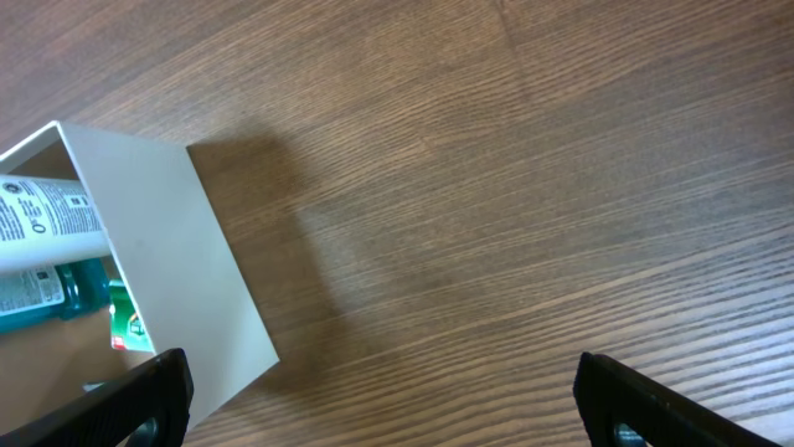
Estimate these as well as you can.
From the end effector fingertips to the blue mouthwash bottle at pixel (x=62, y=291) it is 31.8 centimeters.
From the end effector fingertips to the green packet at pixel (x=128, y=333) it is 29.3 centimeters.
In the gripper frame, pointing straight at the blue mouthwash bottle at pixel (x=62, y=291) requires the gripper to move down.
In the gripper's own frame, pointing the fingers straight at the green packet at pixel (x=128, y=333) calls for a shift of 20.2 centimeters to the left and 13.1 centimeters down.
